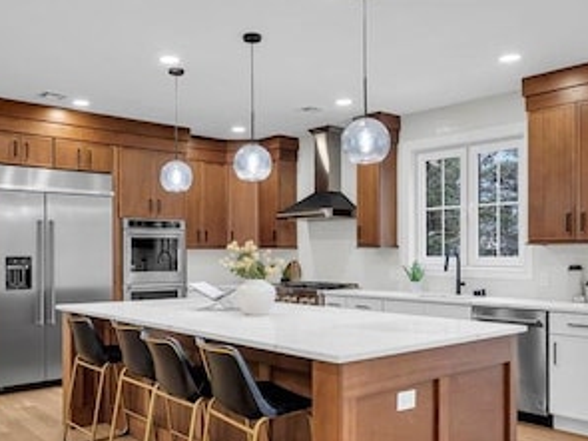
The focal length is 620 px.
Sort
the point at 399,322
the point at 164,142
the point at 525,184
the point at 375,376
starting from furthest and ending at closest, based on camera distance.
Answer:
the point at 164,142, the point at 525,184, the point at 399,322, the point at 375,376

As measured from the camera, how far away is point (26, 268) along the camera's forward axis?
18.3 feet

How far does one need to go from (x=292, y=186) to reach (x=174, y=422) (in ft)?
13.3

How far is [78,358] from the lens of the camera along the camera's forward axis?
12.9ft

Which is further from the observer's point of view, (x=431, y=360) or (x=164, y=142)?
(x=164, y=142)

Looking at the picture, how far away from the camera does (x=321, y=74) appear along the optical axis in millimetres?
4896

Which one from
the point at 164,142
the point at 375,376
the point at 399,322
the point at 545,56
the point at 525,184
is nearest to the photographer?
the point at 375,376

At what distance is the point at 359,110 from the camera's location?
241 inches

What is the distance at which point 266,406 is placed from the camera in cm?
254

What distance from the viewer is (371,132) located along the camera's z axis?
333cm

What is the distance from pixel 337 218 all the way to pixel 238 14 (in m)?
3.25

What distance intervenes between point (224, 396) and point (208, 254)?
4.89 meters

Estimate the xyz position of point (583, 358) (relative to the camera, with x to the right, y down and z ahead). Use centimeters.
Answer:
(199, 96, 437)

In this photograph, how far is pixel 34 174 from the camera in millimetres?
5645

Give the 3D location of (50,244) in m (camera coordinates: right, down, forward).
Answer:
(-2.27, 0.22, 5.71)

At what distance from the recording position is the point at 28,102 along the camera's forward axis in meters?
5.62

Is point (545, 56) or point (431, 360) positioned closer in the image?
point (431, 360)

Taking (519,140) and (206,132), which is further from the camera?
(206,132)

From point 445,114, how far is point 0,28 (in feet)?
12.7

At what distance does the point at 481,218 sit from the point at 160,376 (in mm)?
3679

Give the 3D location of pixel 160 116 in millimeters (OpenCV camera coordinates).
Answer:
(-1350, -1037, 6252)

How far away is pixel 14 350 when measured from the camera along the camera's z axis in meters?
5.47

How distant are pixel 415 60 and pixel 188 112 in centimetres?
246
